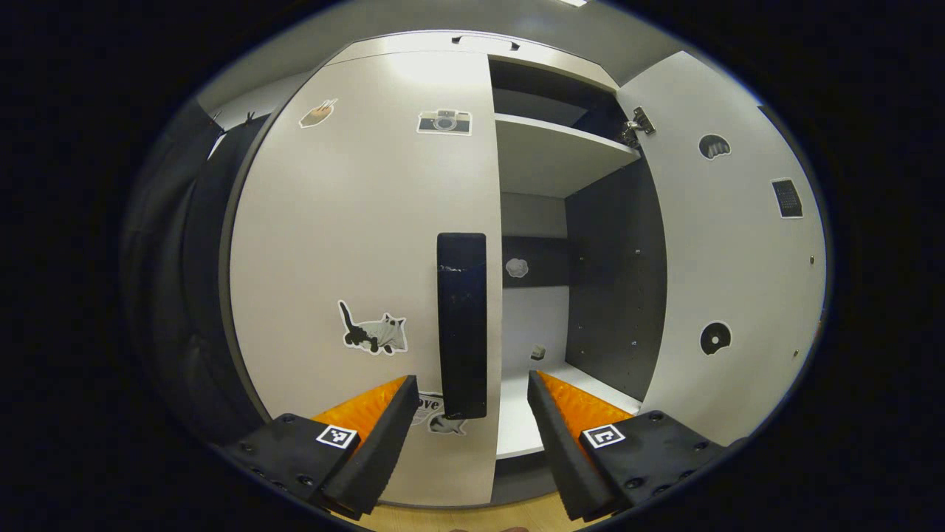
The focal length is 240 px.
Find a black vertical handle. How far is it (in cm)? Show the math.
Position in the image: (461, 246)
Edge pixels: (438, 325), (486, 325)
Size in pixels = 486 - 438 = 48 px
Real size ≈ 2.8 cm
Depth = focal length * real size / size in pixels = 240 * 2.8 / 48 = 14.0 cm
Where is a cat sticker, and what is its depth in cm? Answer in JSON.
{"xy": [375, 337], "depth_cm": 16.4}
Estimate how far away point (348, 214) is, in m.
0.164
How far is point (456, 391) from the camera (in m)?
0.137
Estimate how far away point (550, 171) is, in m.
0.353
